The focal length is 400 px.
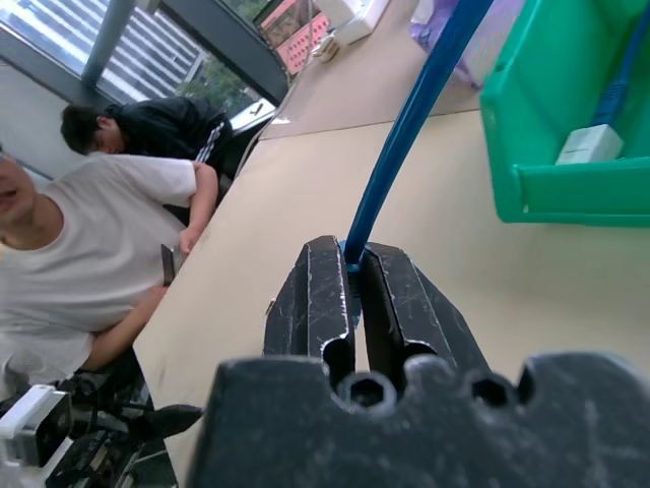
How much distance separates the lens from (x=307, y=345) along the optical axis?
62 millimetres

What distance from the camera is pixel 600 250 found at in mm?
189

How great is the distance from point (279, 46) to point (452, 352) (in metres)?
1.005

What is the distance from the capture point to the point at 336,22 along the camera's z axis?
1.842 feet

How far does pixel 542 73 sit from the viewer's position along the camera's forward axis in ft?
0.652

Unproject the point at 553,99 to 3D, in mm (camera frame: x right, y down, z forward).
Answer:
(122, -74, 205)

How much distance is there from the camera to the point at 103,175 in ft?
2.924

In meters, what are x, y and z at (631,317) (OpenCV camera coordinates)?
(0.132, 0.032, 0.167)

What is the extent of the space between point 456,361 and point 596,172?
0.486 feet

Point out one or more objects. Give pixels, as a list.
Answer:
- cable (415, 112)

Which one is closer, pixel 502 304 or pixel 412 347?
pixel 412 347

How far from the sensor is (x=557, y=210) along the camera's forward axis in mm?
187

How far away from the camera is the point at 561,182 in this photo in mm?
178

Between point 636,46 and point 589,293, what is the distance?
0.457 ft

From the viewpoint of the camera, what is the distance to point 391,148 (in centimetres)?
8.0

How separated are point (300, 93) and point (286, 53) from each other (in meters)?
0.352

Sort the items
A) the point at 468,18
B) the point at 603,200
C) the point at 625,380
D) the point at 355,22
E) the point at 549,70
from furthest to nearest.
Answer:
the point at 355,22 > the point at 549,70 > the point at 603,200 > the point at 468,18 > the point at 625,380

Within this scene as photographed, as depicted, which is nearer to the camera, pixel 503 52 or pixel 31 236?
pixel 503 52
